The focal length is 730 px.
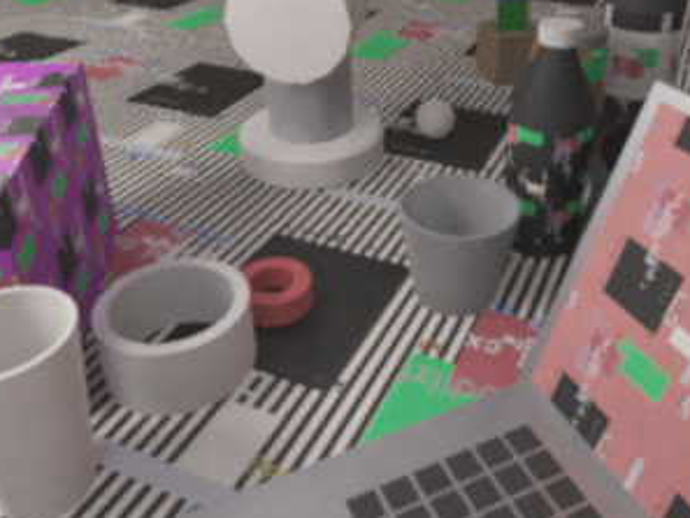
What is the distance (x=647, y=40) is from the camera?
0.621 metres

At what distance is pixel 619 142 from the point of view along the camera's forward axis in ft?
1.840

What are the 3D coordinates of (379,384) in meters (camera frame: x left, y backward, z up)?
(-0.024, -0.473, -0.077)

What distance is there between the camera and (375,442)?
0.421 metres

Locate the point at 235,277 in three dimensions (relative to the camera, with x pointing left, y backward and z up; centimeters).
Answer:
(6.9, -49.0, -1.0)

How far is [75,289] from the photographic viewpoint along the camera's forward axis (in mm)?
503

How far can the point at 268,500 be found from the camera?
39.6 cm

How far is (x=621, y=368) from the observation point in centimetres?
38.0

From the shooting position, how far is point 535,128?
1.668 ft

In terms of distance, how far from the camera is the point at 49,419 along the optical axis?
1.222ft

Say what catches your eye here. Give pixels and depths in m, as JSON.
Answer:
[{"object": "bottle", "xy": [549, 142], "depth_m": 0.510}, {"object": "cup", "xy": [22, 407], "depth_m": 0.358}]
